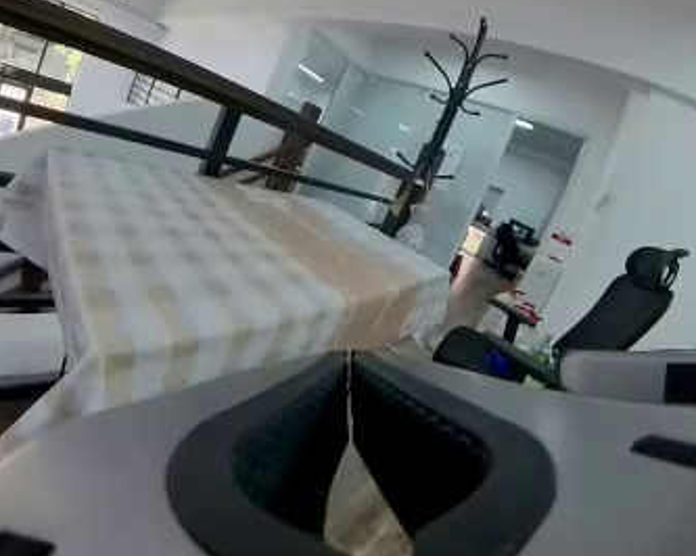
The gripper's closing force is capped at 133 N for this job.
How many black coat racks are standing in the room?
One
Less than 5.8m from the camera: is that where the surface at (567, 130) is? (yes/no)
yes
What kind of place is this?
An indoor office area
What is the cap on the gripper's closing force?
The gripper's closing force is capped at 133 N.
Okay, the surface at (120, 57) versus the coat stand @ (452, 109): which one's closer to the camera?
surface at (120, 57)
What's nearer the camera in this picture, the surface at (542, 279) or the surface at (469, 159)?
surface at (542, 279)
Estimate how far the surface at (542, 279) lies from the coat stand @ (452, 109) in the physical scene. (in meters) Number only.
2.3
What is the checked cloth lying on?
The checked cloth is lying over a table.
